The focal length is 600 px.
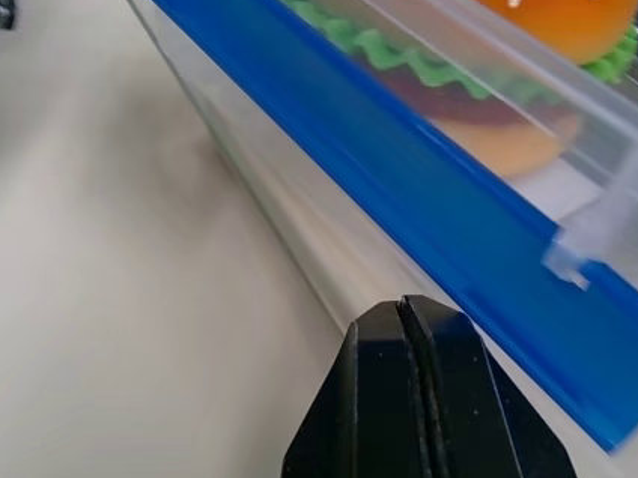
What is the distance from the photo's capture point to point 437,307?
94 millimetres

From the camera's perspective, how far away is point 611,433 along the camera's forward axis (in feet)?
0.286

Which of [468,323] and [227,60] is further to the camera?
[227,60]

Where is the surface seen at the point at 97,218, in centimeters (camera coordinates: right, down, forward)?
(-6.8, -0.6, 19.0)

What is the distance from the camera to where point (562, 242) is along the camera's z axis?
0.088m

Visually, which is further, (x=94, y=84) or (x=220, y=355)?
(x=94, y=84)

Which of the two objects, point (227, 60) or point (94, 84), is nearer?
point (227, 60)

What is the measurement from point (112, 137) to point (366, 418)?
182mm

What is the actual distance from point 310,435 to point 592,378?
0.049 metres

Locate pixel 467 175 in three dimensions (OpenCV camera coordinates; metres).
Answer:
(0.026, -0.011, 0.101)

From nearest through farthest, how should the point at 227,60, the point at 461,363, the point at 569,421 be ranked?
the point at 461,363
the point at 569,421
the point at 227,60

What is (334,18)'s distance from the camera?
153 mm

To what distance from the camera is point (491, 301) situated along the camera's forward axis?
0.101 meters

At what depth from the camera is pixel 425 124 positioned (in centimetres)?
10.9

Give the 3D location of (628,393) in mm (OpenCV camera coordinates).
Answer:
(47, 23, 84)

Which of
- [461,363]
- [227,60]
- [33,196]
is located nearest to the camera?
[461,363]

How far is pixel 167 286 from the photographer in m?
0.173

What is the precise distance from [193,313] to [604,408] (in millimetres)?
112

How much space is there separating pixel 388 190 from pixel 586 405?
0.175ft

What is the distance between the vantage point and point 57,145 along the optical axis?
21.3 centimetres

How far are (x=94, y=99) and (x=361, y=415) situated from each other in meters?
0.202

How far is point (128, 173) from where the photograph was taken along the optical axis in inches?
8.07

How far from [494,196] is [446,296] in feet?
0.085
